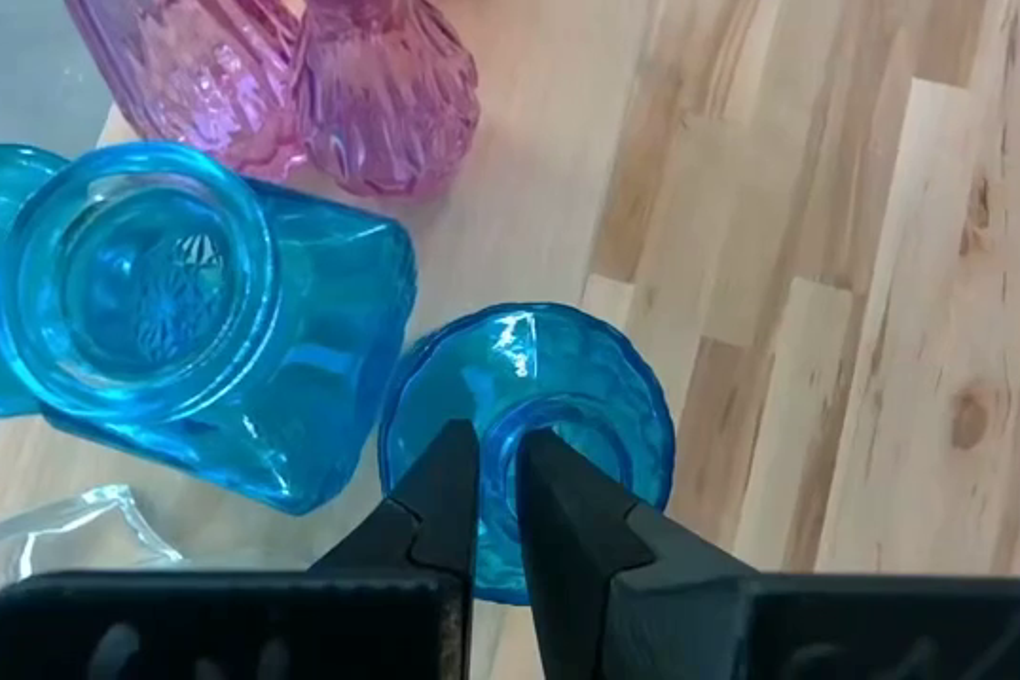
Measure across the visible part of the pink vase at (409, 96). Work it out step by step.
True size ≈ 5.3 cm
Endpoints: (296, 96), (474, 96)
Size in the image = 474 - 296 = 178 px
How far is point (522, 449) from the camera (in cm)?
9.4
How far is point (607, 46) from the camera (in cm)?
23.4
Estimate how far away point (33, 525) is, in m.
0.21
